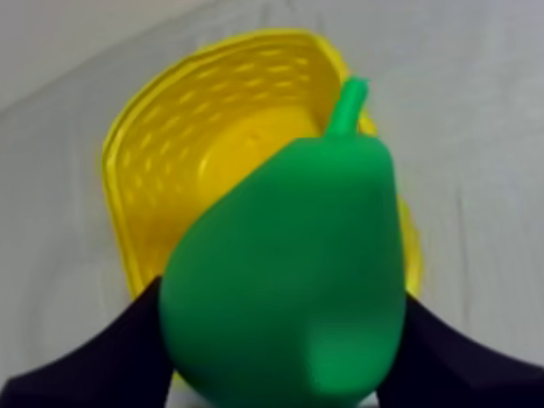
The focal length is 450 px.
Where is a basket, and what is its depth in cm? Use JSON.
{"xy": [212, 134], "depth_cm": 40.4}
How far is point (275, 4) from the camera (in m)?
0.445
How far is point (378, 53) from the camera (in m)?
0.398
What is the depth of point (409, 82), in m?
0.384
